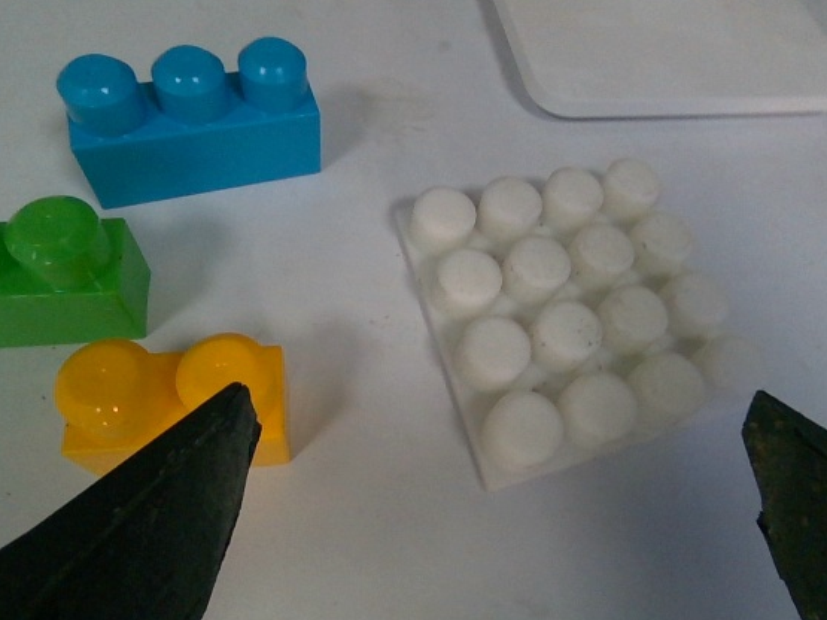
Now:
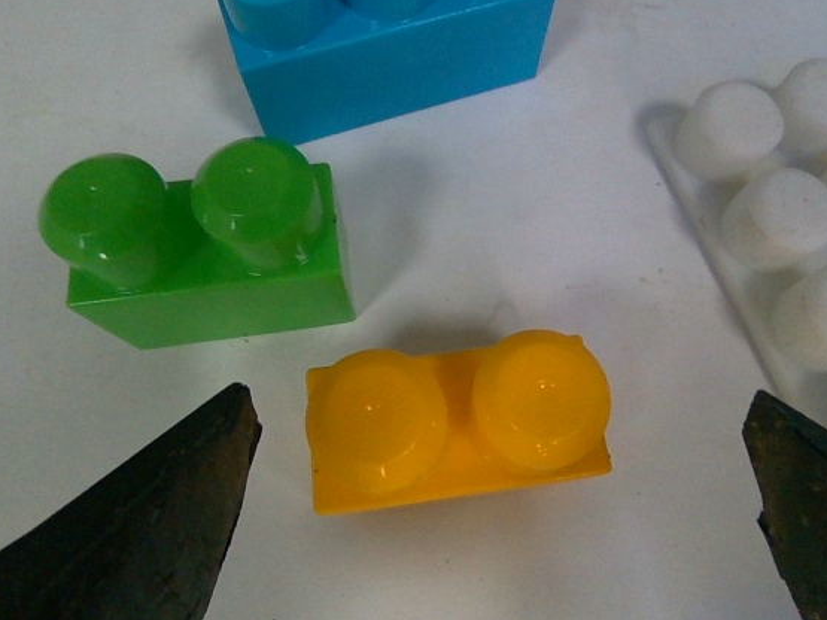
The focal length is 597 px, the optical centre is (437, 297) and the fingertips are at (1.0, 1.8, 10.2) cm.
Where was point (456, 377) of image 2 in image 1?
[172, 362]
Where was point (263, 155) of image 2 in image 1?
[61, 207]
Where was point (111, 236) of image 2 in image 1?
out of view
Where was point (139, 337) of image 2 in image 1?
out of view
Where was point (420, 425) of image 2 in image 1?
[132, 384]
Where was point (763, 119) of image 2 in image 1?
[460, 214]
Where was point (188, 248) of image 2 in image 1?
[2, 268]
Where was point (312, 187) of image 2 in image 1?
[97, 231]
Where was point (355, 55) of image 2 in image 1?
[165, 146]
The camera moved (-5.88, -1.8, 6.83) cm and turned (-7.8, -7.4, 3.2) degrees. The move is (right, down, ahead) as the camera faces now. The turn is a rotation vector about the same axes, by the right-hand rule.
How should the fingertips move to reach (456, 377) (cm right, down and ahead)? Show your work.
Same point in image 1: (172, 362)
Lens distortion: small
With the camera's turn undone = (172, 362) rotated by (7.8, 7.4, -3.2) degrees = (263, 291)
Parallax in x = 263 − 456 = -193 px
Pixels from centre = 263 − 437 = -174 px
Depth = (focal length × move right − pixels from centre × move ahead) ÷ parallax = (597 × (-5.88) − (-174) × 6.83) ÷ (-193) = (-3510.36 − (-1188.42)) ÷ (-193) = -2321.94 ÷ (-193) = 12.0 cm
Right of the camera = (x − centre x) × depth ÷ focal length = (456 − 437) × 12.0 ÷ 597 = 0.4 cm
Down from the camera = (y − centre y) × depth ÷ focal length = (377 − 297) × 12.0 ÷ 597 = 1.6 cm
From the fingertips = (right, down, depth) − fingertips = (0.4, 1.6, 12.0) − (1.0, 1.8, 10.2) = (-0.6, -0.2, 1.8) cm
Between the fingers? no
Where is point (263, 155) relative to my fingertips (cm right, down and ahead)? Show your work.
Same point in image 1: (61, 207)
Lens distortion: small
With the camera's turn undone = (61, 207) rotated by (7.8, 7.4, -3.2) degrees = (147, 149)
Parallax in x = 147 − 263 = -116 px
Pixels from centre = 147 − 437 = -290 px
Depth = (focal length × move right − pixels from centre × move ahead) ÷ parallax = (597 × (-5.88) − (-290) × 6.83) ÷ (-116) = (-3510.36 − (-1980.7)) ÷ (-116) = -1529.66 ÷ (-116) = 13.2 cm
Right of the camera = (x − centre x) × depth ÷ focal length = (263 − 437) × 13.2 ÷ 597 = -3.8 cm
Down from the camera = (y − centre y) × depth ÷ focal length = (155 − 297) × 13.2 ÷ 597 = -3.1 cm
From the fingertips = (right, down, depth) − fingertips = (-3.8, -3.1, 13.2) − (1.0, 1.8, 10.2) = (-4.8, -4.9, 3.0) cm
Between the fingers? no
